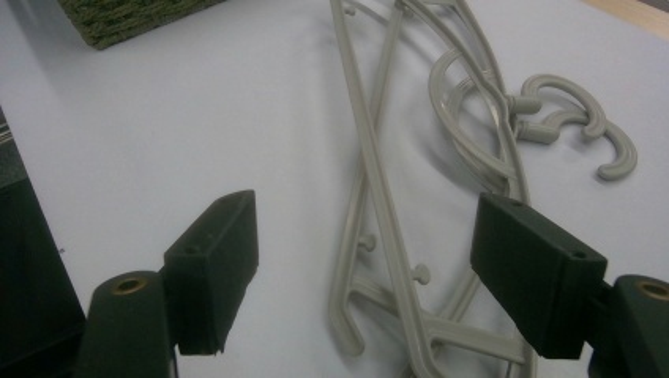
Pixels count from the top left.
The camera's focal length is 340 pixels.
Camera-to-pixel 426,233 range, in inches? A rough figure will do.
8in
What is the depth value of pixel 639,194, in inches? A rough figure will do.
9in
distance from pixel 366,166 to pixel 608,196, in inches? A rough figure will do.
6in
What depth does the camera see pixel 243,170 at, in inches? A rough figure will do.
9in
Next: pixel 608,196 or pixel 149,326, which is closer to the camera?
pixel 149,326
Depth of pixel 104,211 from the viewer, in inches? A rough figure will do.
9in
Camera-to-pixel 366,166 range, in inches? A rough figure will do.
9in
